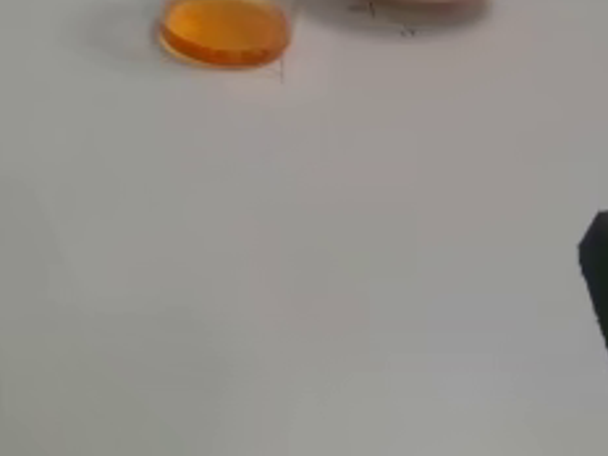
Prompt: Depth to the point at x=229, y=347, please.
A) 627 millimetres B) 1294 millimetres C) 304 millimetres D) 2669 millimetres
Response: C

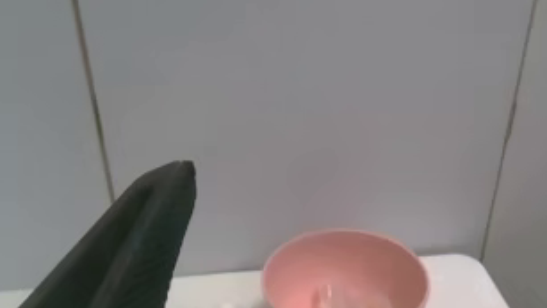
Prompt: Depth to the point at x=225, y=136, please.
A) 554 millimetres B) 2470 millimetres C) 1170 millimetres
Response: A

